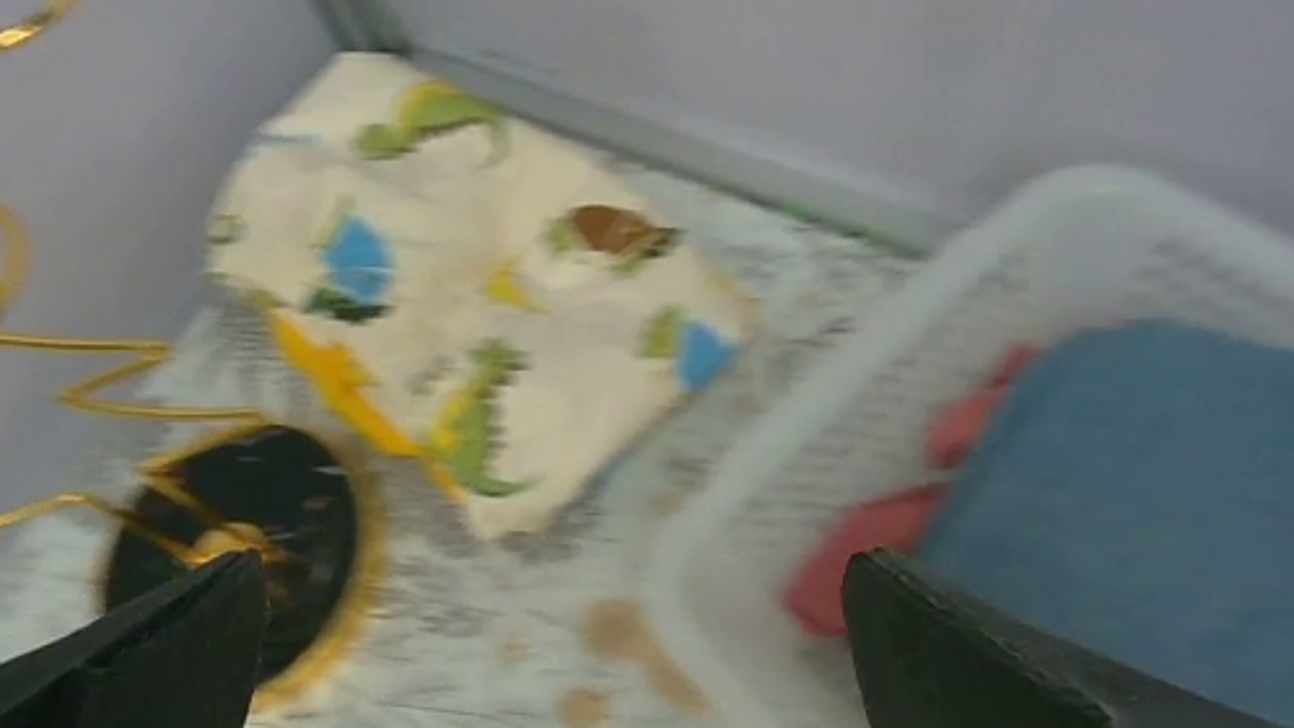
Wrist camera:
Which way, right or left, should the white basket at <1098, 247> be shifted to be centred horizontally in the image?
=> left
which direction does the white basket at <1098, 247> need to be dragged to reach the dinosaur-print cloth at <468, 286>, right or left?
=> left
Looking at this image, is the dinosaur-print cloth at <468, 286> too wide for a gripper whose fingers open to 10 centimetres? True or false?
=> true
